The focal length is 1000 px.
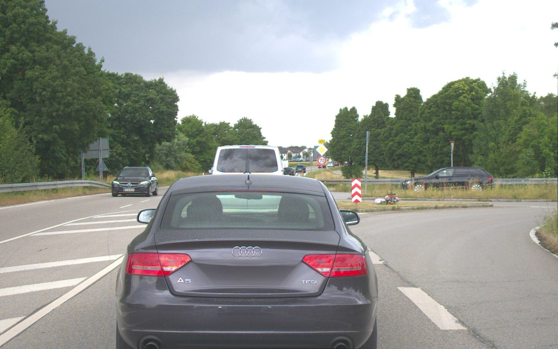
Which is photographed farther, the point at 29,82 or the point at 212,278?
the point at 29,82

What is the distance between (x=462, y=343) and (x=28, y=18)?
2072 inches

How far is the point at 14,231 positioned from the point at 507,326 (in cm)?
1468

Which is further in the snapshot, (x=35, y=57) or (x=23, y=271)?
(x=35, y=57)

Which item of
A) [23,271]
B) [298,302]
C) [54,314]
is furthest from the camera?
[23,271]

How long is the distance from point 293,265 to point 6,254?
11.1 metres

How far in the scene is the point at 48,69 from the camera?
2216 inches

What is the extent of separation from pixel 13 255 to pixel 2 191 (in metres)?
20.4

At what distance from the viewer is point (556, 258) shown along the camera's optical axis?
53.9 feet

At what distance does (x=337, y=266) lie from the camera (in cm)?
616

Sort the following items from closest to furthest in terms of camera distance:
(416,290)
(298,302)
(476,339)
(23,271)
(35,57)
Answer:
(298,302)
(476,339)
(416,290)
(23,271)
(35,57)

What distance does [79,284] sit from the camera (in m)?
12.4

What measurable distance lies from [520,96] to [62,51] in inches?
1384

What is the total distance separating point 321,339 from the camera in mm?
6051

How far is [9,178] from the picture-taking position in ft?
143

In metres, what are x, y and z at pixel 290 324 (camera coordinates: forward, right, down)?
(5.96, 0.08, 0.91)

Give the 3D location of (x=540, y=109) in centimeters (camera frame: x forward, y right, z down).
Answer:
(6841, 1809, -421)

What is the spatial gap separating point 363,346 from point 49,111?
52.5 m

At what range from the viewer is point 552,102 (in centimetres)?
6493

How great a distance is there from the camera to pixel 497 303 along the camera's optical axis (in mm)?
10710

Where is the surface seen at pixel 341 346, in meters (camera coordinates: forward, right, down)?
(6.05, 0.39, 1.06)

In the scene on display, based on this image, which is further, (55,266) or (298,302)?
(55,266)

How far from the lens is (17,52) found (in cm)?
5676
